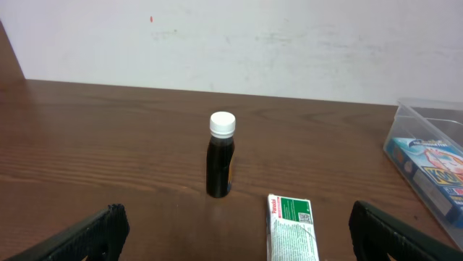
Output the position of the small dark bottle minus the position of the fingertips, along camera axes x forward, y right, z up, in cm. (18.4, -1.4, 1.2)
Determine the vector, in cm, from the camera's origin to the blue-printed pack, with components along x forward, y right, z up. (33.7, 28.3, -4.5)
